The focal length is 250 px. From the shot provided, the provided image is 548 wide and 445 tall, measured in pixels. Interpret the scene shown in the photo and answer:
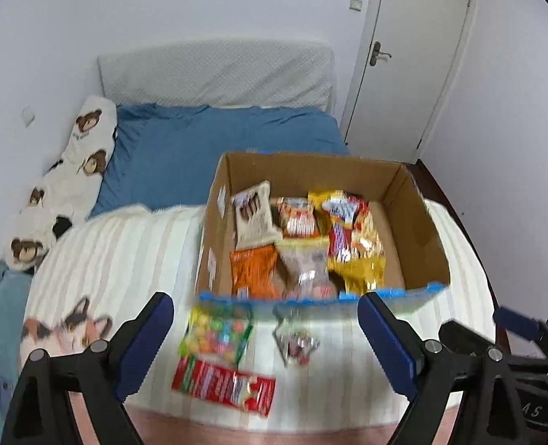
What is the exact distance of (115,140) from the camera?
41.71 inches

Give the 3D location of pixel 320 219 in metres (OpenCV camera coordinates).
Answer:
(0.082, -0.006, 0.430)

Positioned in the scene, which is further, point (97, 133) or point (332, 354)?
point (97, 133)

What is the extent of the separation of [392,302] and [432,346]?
0.815 feet

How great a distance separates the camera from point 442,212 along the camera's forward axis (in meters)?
0.504

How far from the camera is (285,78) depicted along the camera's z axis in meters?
1.348

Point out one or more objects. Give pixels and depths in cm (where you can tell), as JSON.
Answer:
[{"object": "yellow bag", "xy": [355, 248], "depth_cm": 37.8}, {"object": "blue sheet", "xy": [189, 151], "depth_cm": 107.8}, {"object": "small clear packet", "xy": [296, 342]}, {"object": "cardboard box", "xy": [420, 215], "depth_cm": 36.2}, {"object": "white door", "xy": [412, 41], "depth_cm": 117.0}, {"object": "striped blanket", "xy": [120, 256], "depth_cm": 36.4}]

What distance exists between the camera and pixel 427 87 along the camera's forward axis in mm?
1472

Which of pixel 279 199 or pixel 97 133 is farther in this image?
pixel 97 133

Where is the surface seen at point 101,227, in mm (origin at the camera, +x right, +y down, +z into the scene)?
(-328, 9, 392)

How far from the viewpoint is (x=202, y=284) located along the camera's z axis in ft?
0.911

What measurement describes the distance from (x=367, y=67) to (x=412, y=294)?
1.652 m

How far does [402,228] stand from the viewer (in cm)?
41.2

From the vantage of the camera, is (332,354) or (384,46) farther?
(384,46)

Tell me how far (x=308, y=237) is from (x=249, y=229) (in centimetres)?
9.5

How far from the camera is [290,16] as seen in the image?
1.068 meters

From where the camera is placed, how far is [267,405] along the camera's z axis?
0.858 ft

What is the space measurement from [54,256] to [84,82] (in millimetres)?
1274
